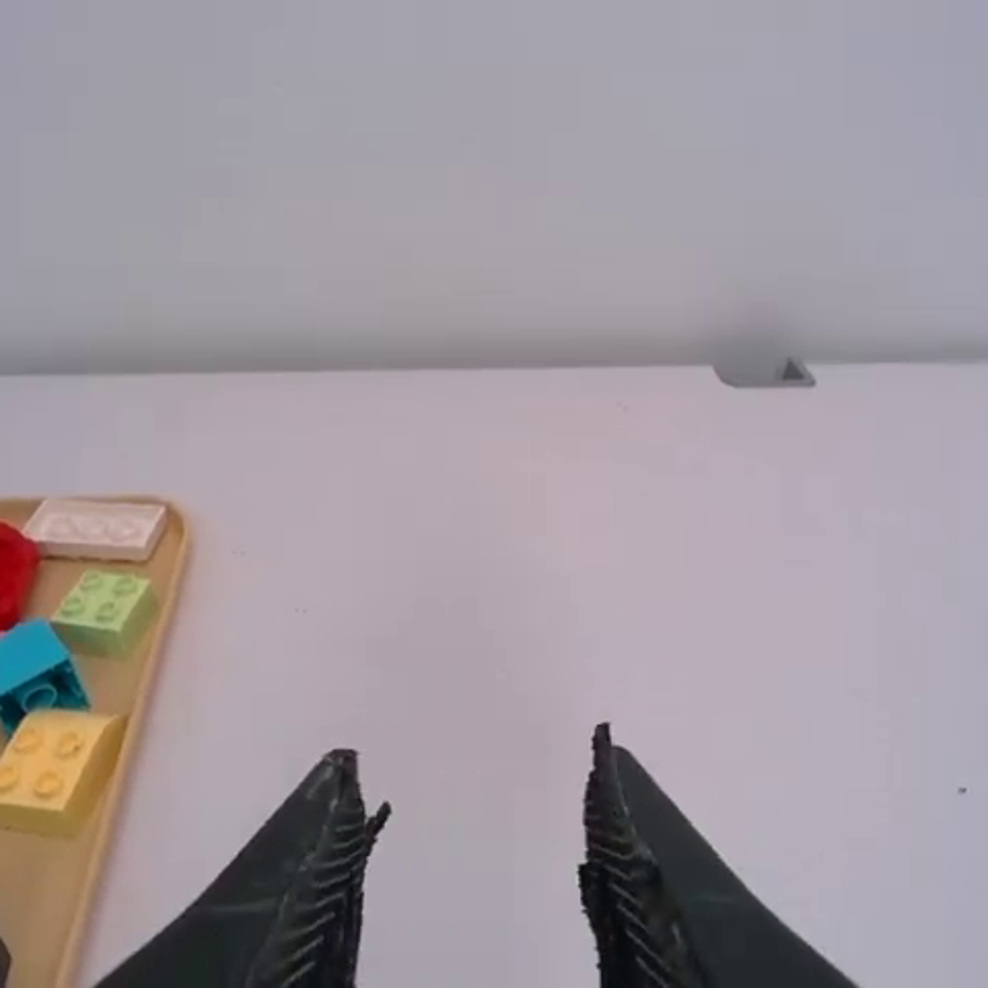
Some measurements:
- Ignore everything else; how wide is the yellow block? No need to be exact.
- 4 cm
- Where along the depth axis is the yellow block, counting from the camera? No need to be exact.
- 28 cm
